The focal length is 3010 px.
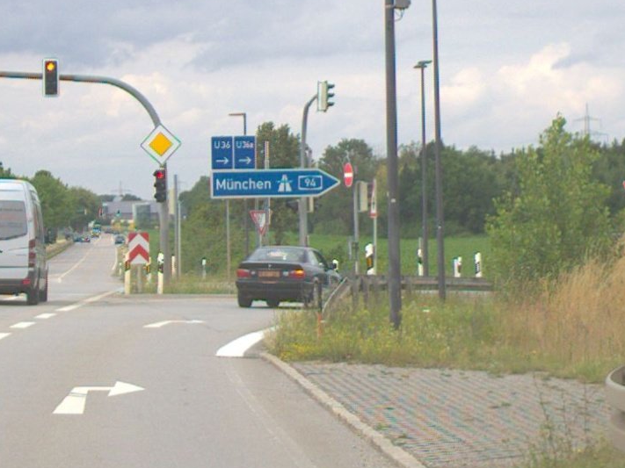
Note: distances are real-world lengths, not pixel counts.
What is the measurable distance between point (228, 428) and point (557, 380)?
6899 mm

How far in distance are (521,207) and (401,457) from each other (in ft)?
85.0

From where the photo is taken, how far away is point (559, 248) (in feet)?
152

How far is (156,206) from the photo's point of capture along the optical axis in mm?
74317

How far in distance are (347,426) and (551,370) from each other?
8.35 meters

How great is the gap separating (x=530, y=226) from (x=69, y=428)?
23.1 meters

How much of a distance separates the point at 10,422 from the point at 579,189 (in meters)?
22.9

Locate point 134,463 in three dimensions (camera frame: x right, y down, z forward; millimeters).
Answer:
(-1203, 1546, 20403)

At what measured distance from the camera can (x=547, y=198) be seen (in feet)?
154

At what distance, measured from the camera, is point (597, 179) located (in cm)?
4658

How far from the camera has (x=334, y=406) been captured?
89.4 ft

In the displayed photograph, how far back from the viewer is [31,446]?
2174 cm

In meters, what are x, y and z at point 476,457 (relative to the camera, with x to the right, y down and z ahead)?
(1.10, 1.49, 20.23)

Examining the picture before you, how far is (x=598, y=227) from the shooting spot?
1812 inches

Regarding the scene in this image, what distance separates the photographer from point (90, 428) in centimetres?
2394

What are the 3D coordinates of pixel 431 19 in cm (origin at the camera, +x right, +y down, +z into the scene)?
(140, -251, 3574)

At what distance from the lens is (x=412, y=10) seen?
35.7 metres
